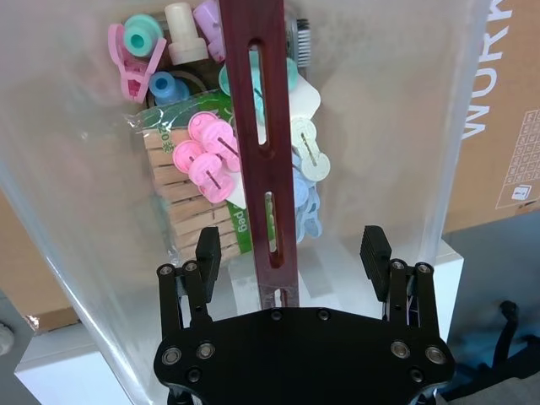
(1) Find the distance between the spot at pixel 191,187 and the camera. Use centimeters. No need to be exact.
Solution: 27 cm
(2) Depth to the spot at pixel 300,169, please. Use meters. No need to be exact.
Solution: 0.28 m
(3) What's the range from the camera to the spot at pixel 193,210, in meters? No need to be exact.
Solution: 0.27 m
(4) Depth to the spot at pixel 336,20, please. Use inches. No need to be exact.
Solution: 10 in
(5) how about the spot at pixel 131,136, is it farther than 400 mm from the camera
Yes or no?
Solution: no
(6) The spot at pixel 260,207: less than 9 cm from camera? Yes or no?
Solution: no
